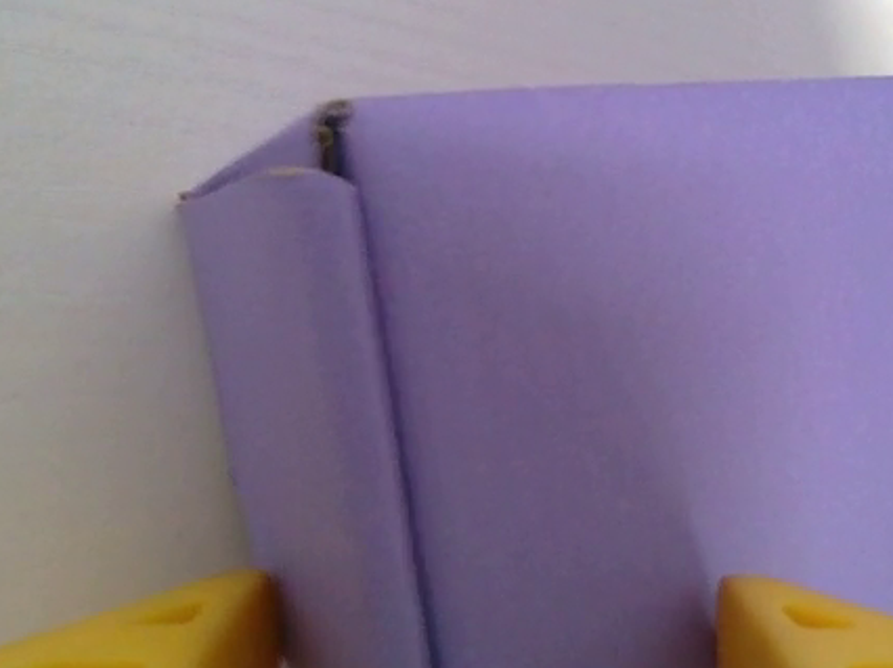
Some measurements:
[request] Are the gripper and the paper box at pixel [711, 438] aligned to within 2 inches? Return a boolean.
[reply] True
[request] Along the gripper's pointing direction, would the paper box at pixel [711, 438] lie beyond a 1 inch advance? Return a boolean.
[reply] False
